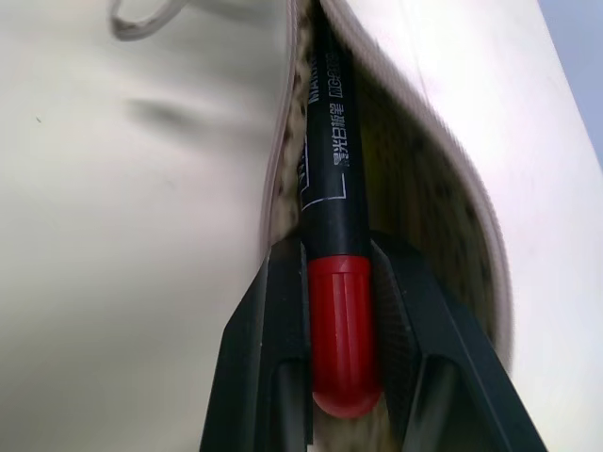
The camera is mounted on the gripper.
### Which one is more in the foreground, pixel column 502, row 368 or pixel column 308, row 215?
pixel column 502, row 368

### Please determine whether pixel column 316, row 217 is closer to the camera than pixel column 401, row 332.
nope

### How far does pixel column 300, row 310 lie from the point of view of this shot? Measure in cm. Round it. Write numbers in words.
seven centimetres

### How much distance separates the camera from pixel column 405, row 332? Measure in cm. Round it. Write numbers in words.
six centimetres

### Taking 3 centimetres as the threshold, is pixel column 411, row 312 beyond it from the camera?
yep

